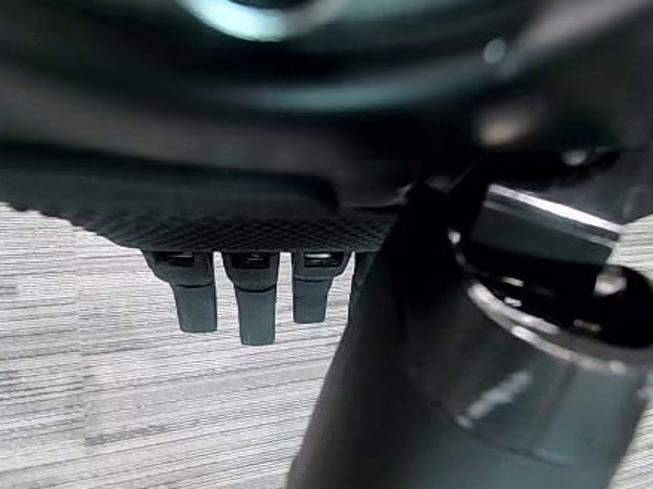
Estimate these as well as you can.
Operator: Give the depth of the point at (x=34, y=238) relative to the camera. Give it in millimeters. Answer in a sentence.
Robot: The z-distance from the camera to the point at (x=34, y=238) is 539 millimeters.
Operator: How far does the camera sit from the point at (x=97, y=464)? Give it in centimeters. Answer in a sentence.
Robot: The distance from the camera to the point at (x=97, y=464) is 48.2 centimeters.
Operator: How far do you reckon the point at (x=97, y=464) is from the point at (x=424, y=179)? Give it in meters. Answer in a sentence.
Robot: The distance separating the point at (x=97, y=464) and the point at (x=424, y=179) is roughly 0.564 meters.
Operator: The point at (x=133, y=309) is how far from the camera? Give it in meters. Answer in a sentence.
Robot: The range from the camera to the point at (x=133, y=309) is 0.544 meters.
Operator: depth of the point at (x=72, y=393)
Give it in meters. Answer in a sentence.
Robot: The point at (x=72, y=393) lies at roughly 0.497 meters from the camera.
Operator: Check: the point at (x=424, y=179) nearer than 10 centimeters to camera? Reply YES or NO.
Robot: YES
